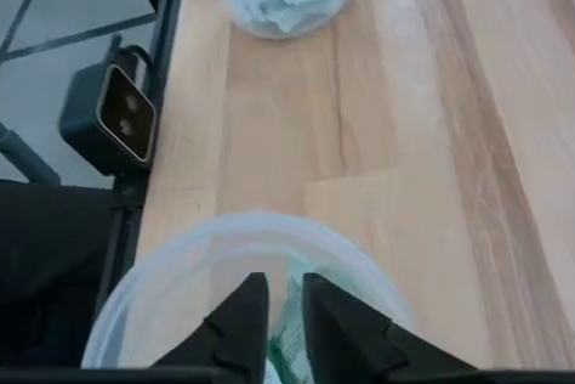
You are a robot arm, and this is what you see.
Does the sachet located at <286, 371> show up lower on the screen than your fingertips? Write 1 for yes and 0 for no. 1
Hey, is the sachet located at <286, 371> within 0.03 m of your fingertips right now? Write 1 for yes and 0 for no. 0
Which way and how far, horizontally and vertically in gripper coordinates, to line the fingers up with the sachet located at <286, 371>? right by 0.005 m, down by 0.047 m
